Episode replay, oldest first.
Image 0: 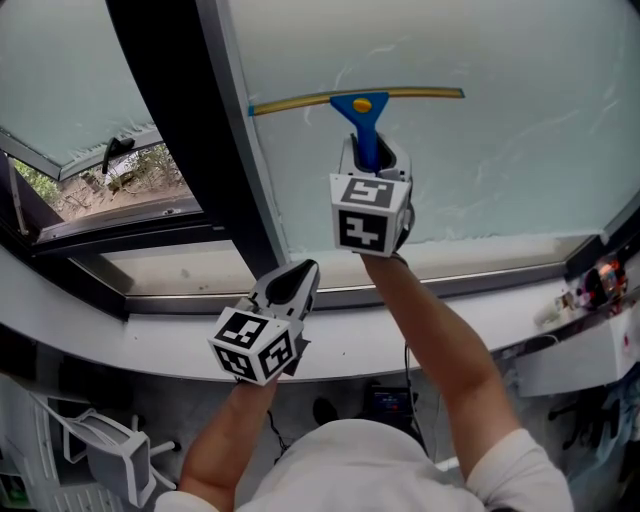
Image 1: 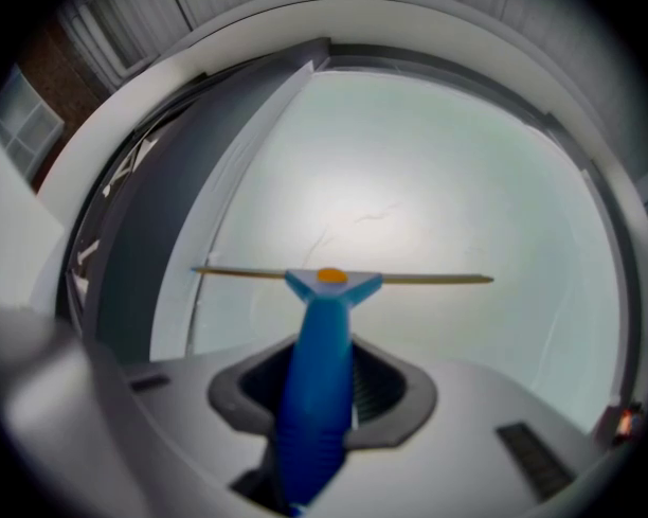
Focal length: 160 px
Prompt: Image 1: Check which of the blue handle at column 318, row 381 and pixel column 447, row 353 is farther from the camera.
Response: Pixel column 447, row 353.

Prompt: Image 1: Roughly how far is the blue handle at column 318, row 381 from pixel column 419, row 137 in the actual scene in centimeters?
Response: 37.2 cm.

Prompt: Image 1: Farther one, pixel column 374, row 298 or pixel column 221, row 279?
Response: Pixel column 221, row 279.

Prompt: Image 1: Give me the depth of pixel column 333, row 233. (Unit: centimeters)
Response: 18.1 cm.

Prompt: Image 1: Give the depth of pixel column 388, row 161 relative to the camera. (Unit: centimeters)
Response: 20.9 cm.

